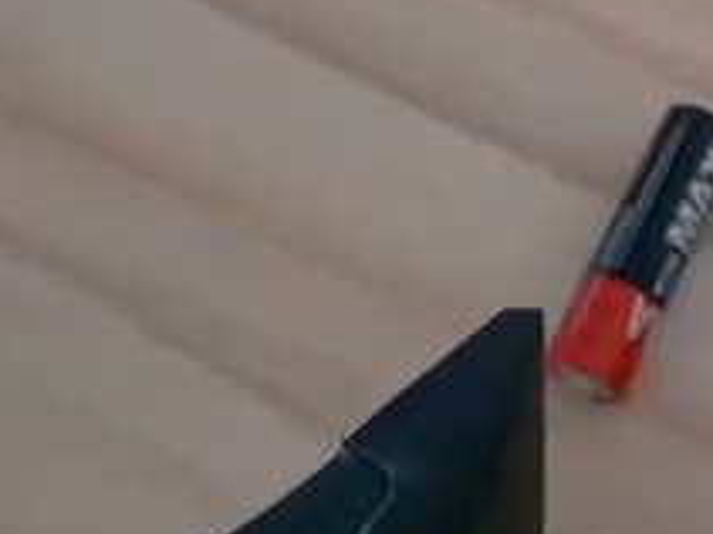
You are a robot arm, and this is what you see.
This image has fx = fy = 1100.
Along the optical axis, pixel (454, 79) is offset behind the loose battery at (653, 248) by 0.030 m.
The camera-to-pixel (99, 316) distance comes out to 0.191 m.
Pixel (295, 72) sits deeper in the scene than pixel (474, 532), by 0.136 m.
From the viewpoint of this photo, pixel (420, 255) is 0.186 m away.
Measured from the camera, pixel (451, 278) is 0.183 m away.
